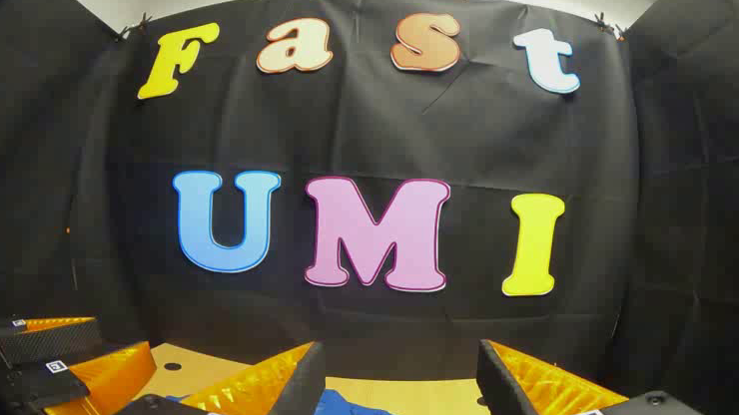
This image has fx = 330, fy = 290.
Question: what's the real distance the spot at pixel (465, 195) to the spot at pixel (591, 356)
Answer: 73.7 cm.

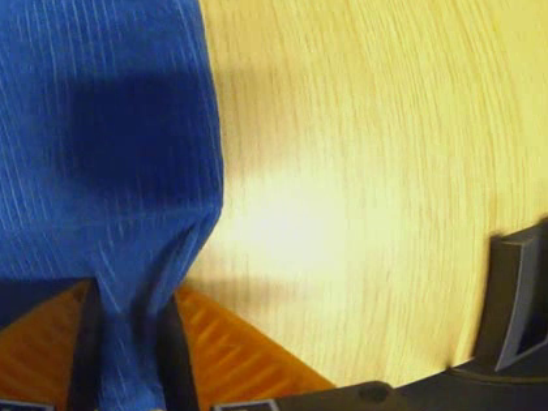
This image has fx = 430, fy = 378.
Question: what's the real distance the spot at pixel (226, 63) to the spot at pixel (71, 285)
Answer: 9.8 cm.

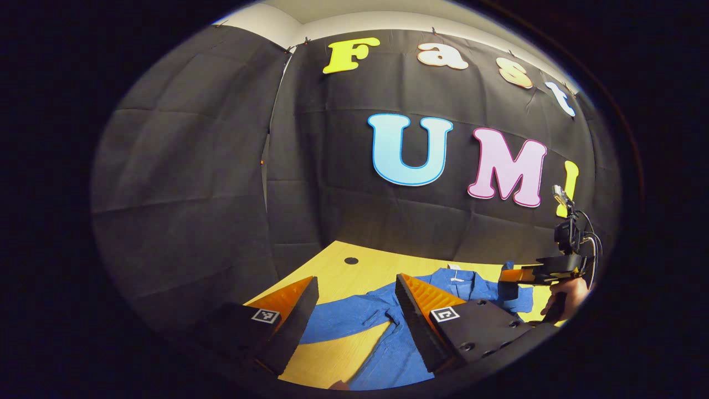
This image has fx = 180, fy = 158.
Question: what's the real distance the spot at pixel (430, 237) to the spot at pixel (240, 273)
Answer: 87.8 cm.

